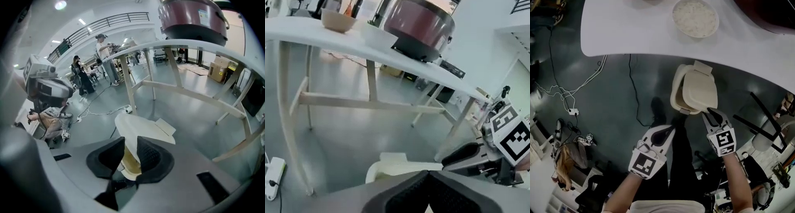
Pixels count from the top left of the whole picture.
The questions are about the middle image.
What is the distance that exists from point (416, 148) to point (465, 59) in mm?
2951

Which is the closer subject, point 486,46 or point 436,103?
point 436,103

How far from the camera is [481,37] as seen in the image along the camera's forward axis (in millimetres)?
2409

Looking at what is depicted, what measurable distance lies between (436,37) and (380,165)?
0.507m

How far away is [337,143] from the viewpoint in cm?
86.4

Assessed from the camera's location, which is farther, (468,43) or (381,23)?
(381,23)

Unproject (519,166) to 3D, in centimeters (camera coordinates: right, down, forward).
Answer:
(22.4, 11.5, 12.6)

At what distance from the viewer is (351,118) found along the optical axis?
44.69 inches

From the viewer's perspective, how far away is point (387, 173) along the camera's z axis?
1.235 feet

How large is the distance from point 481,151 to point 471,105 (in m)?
0.727

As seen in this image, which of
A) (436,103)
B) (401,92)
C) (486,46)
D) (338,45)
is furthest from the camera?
(486,46)

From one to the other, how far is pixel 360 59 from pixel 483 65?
3.383m

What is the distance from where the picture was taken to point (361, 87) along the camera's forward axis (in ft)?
5.903

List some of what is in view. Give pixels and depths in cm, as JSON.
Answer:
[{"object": "bin", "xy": [385, 167], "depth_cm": 39.4}]

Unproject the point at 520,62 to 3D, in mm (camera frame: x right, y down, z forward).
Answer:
(3834, -1569, 2335)

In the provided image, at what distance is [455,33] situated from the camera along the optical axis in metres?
2.578

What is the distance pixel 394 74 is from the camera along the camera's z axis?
279.7 centimetres

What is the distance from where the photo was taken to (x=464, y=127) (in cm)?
199.9
